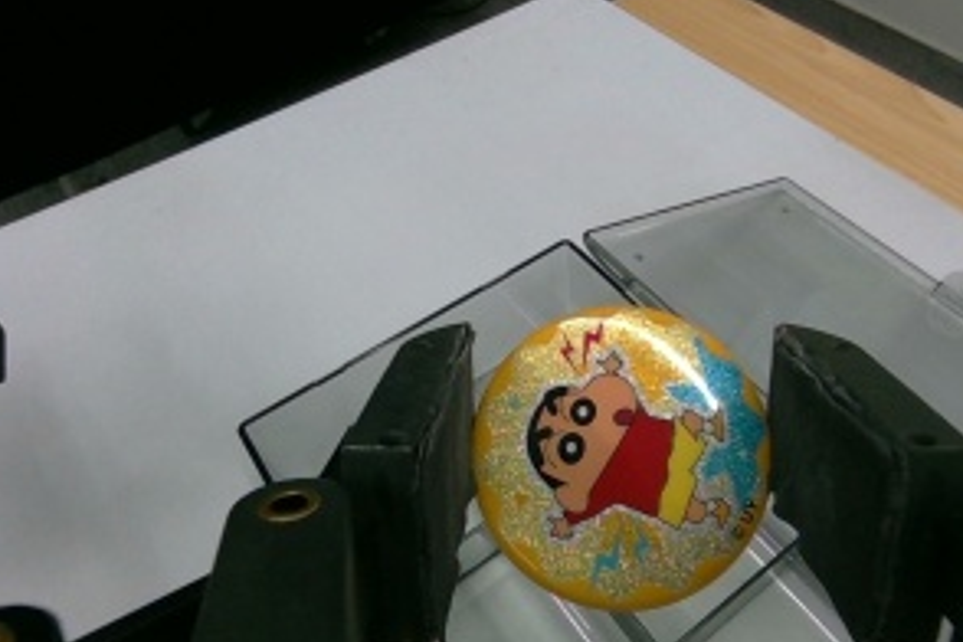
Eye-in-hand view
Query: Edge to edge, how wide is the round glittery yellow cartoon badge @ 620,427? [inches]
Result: 1.4 inches
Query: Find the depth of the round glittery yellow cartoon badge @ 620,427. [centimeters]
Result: 8.6 centimeters
